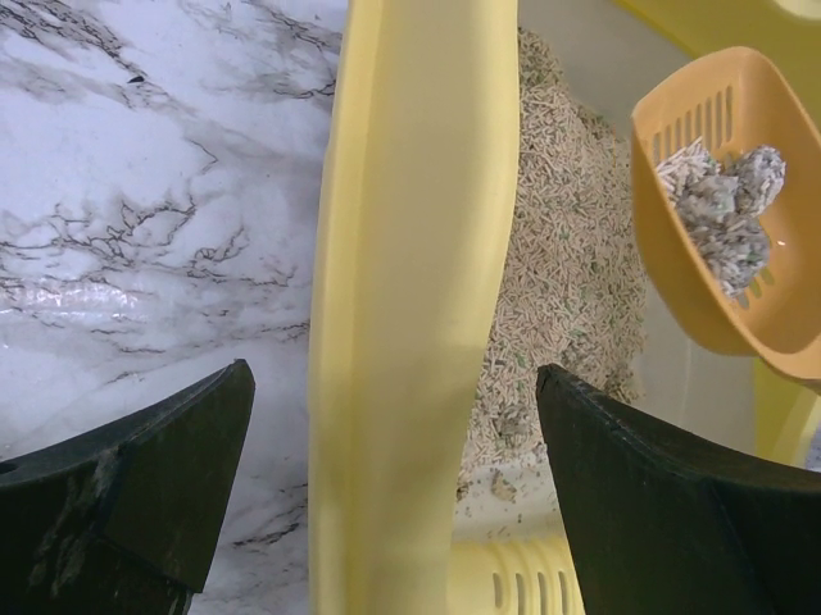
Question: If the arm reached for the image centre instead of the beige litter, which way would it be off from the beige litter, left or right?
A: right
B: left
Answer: B

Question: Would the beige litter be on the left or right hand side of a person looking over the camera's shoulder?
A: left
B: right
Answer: B

